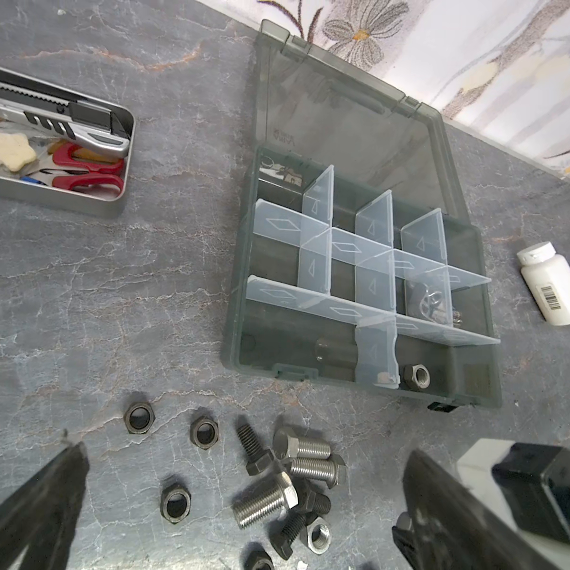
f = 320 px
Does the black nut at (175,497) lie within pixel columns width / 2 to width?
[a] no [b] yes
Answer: a
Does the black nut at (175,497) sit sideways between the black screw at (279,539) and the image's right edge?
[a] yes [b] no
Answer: b
